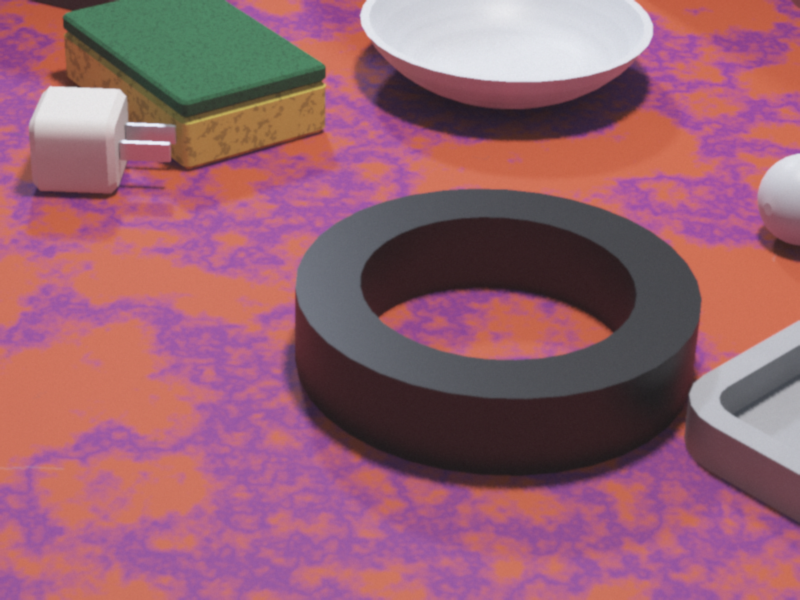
For my depth test, please say which of the charger near (x=90, y=140) and the bowl near (x=508, y=46) is the farther object.
the bowl
Next, the distance between the sponge near (x=198, y=74) and the bowl near (x=508, y=46). Use inches.
5.3 inches
the camera and the sponge near (x=198, y=74) less than 60 inches apart? Write 1 for yes and 0 for no.
1
